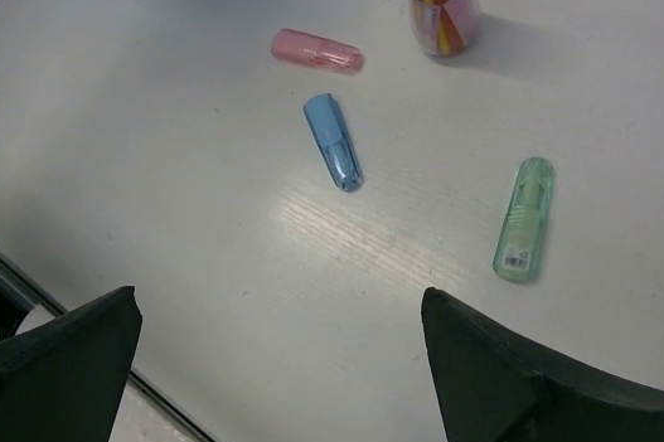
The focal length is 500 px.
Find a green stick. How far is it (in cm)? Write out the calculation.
Pixel: (524, 217)
Edge pixels: (512, 282), (537, 158)
Apparent size = √((537 − 512)² + (282 − 158)²) = 126 px
Physical size ≈ 8.7 cm
Distance = focal length × physical size ÷ apparent size = 500 × 8.7 ÷ 126 = 34.5 cm
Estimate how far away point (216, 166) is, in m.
0.448
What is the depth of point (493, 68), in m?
0.368
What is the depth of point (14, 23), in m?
0.627
